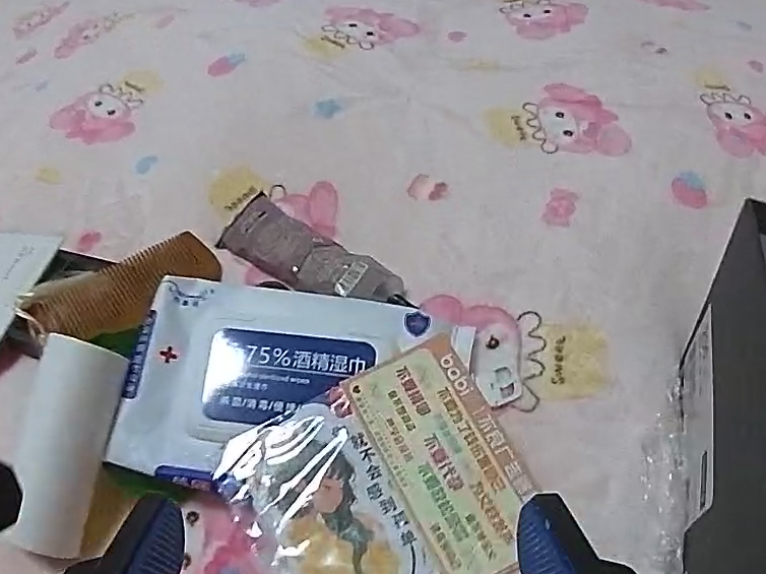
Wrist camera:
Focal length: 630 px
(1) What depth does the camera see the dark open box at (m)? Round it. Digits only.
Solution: 0.22
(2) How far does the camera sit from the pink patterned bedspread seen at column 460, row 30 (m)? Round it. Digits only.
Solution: 0.48
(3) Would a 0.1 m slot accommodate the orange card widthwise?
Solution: yep
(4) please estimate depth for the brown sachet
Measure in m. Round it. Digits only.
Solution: 0.36
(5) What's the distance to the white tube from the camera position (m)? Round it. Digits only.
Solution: 0.26
